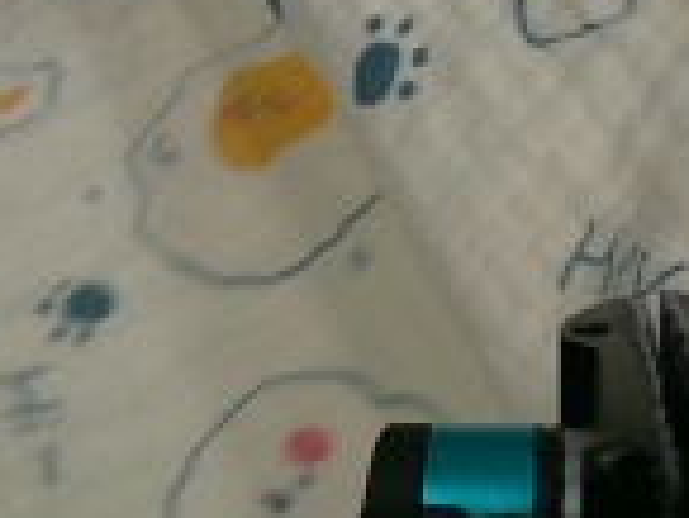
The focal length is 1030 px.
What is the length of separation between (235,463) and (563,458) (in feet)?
0.401

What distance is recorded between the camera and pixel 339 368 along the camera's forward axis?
20.5cm

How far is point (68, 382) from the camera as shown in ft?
0.724

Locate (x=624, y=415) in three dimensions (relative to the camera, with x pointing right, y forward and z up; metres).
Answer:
(0.023, 0.082, -0.013)

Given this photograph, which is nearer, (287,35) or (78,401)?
(78,401)

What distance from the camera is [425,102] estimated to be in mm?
214

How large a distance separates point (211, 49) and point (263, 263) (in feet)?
0.251

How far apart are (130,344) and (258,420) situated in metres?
0.036

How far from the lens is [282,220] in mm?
235

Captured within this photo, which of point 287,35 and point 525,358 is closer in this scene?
point 525,358

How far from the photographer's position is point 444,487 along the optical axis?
0.275ft

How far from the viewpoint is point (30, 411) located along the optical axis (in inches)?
8.61

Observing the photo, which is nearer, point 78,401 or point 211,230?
point 78,401

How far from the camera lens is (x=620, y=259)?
17.1 centimetres

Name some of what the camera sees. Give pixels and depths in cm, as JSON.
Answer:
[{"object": "cloth", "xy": [254, 254], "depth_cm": 23.1}]

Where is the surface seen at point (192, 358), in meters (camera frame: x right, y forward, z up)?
(-0.029, 0.217, -0.020)

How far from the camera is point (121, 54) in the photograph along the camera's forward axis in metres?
0.288
